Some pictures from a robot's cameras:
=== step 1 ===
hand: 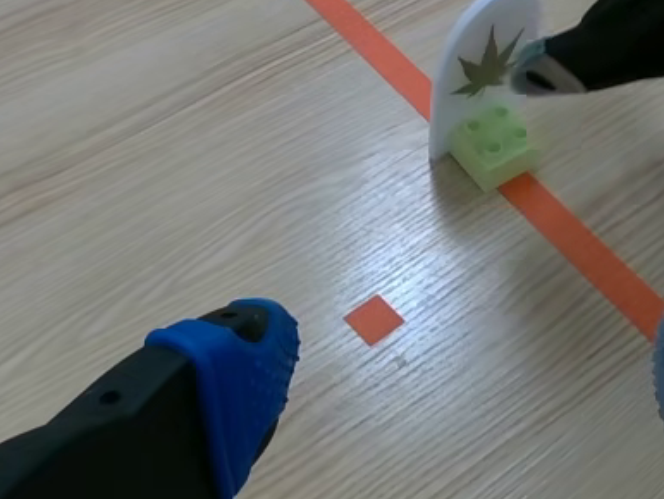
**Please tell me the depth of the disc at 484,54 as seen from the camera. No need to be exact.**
approximately 295 mm

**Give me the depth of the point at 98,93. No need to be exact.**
approximately 396 mm

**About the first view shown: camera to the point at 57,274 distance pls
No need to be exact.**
approximately 336 mm

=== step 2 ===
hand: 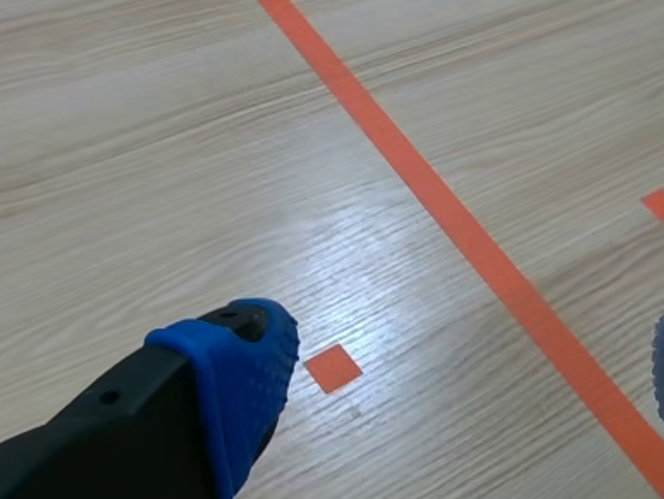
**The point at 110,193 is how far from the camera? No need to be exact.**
approximately 363 mm

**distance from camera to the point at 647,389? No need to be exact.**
approximately 295 mm

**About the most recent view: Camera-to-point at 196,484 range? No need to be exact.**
approximately 102 mm

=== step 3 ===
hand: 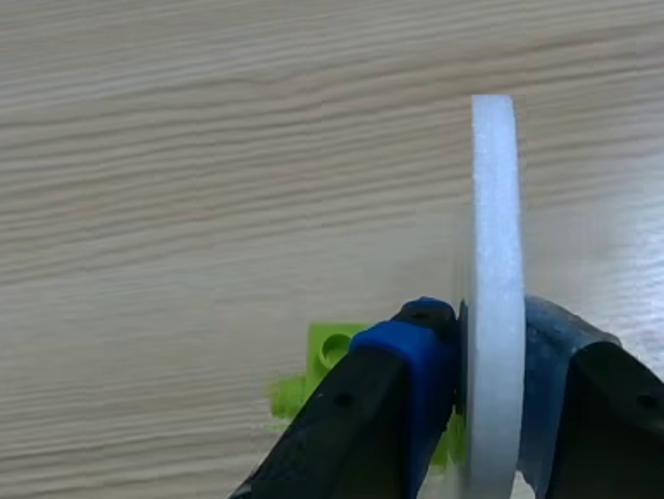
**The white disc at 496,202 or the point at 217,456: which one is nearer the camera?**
the white disc at 496,202

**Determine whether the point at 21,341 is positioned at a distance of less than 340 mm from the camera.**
yes

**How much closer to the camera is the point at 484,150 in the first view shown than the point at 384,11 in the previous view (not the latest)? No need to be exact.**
133 mm

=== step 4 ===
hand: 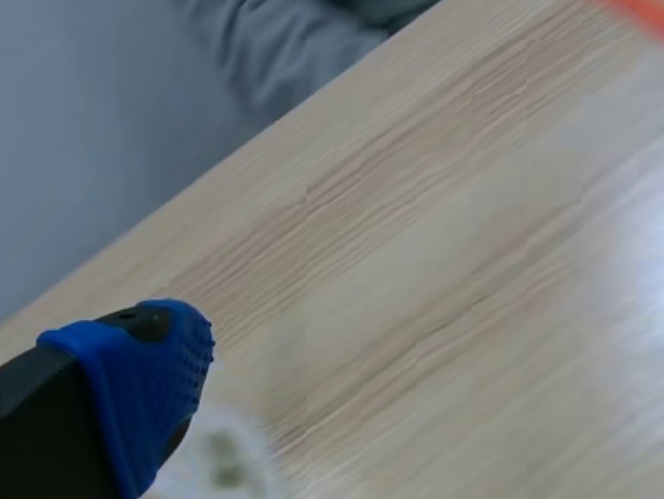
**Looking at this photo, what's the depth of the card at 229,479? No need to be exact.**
approximately 289 mm

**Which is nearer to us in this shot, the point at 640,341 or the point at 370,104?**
the point at 640,341

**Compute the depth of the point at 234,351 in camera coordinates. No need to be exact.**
approximately 378 mm

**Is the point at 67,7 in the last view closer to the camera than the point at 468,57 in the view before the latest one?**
no

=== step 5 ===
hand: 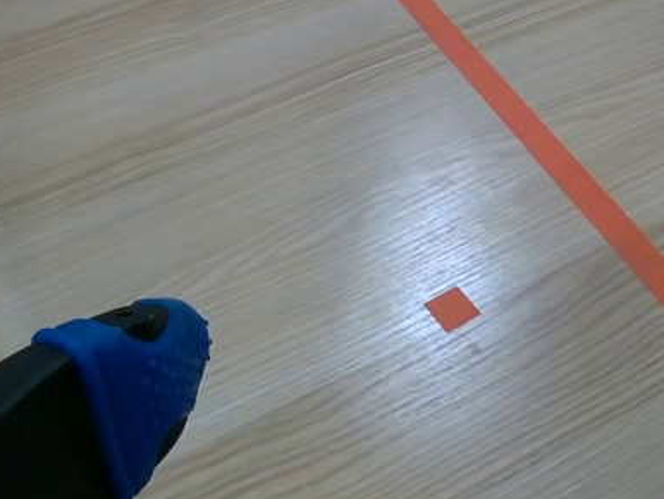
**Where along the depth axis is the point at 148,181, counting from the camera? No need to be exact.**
approximately 383 mm

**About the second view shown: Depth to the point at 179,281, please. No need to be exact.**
approximately 332 mm

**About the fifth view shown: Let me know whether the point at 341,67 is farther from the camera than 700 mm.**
no

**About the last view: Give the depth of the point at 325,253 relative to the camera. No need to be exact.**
approximately 345 mm

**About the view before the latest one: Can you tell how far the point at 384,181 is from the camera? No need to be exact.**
approximately 391 mm

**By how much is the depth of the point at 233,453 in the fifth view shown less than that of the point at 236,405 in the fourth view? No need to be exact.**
63 mm

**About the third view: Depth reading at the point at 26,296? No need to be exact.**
approximately 249 mm

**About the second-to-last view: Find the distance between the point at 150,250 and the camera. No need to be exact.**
approximately 462 mm

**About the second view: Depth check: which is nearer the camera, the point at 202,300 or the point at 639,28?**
the point at 202,300

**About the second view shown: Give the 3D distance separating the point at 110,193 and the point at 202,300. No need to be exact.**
approximately 82 mm

